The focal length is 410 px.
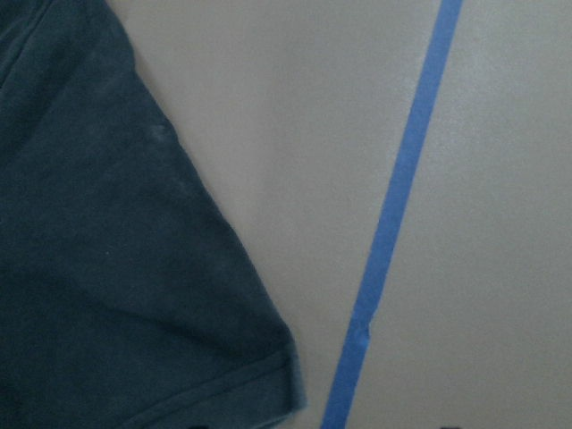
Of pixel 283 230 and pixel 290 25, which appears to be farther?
pixel 290 25

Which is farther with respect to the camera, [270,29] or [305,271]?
[270,29]

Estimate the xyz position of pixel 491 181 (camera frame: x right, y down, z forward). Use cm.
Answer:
(9.4, -1.4, 19.0)

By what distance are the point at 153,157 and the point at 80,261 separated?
6.1cm

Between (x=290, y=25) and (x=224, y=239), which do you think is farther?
(x=290, y=25)

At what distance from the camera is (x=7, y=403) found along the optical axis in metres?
0.186

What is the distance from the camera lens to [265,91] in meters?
0.209

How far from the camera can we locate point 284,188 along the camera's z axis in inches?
7.78

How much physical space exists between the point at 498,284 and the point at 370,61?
12.2 cm

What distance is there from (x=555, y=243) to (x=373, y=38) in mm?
130

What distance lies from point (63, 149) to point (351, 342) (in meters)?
0.171

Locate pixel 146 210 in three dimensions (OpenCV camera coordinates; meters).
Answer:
(-0.068, -0.001, 0.201)

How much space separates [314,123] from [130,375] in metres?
0.145

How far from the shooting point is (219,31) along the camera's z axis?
218 mm

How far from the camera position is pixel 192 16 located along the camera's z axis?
0.221m

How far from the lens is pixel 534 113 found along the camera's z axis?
0.195 m

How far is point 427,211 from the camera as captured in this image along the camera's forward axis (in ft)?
0.623

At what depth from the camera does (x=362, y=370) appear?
17.8cm

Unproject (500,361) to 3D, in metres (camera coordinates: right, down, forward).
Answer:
(0.090, 0.063, 0.175)

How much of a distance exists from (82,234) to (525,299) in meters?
0.206

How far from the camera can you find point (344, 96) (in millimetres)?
205
